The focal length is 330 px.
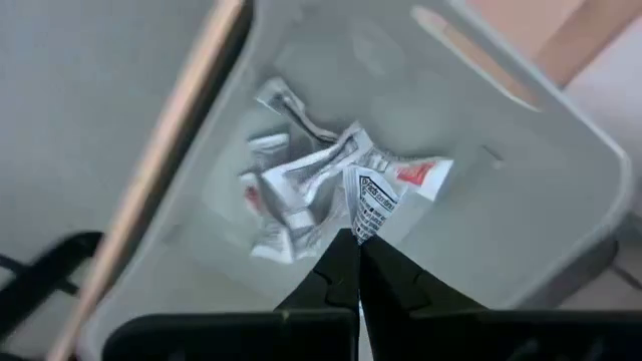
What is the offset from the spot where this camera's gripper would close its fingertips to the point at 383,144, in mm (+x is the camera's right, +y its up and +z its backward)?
(23, 41, -69)

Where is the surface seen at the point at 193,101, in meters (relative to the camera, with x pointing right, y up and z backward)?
(-0.067, 0.042, -0.166)

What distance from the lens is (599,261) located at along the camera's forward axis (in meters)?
0.221

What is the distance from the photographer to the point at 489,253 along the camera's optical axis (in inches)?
8.49

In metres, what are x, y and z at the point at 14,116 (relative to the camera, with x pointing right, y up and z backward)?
(-0.190, 0.041, -0.197)

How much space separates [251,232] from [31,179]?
0.155 meters

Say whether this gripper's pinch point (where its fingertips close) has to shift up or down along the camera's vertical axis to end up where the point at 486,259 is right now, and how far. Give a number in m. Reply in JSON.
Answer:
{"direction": "down", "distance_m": 0.032}

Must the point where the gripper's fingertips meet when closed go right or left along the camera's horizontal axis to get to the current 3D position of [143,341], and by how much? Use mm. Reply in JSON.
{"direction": "left", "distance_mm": 30}

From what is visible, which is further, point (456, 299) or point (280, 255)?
point (280, 255)

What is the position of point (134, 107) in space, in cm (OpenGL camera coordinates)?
(-11.2, 4.5, -19.1)

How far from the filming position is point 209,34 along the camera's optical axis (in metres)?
0.152

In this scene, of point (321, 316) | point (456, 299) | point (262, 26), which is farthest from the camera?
point (262, 26)

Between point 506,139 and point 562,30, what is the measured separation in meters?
0.057

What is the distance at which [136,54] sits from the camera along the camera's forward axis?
177 mm

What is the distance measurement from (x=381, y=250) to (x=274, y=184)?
0.108 meters

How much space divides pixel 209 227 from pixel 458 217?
0.505ft

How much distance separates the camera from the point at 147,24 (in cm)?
17.1

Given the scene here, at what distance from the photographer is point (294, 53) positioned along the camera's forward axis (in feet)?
0.516

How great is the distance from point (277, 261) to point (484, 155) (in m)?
0.142

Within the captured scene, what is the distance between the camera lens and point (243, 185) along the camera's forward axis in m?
0.189

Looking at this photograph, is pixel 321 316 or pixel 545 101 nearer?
pixel 321 316

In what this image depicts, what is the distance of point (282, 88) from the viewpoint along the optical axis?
16.4 centimetres

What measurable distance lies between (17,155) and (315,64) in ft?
0.668

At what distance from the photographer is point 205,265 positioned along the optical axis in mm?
215

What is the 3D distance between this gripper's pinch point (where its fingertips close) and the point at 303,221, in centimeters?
9.3

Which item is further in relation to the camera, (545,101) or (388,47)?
(388,47)

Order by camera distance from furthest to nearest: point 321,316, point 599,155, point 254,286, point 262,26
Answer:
1. point 254,286
2. point 262,26
3. point 599,155
4. point 321,316
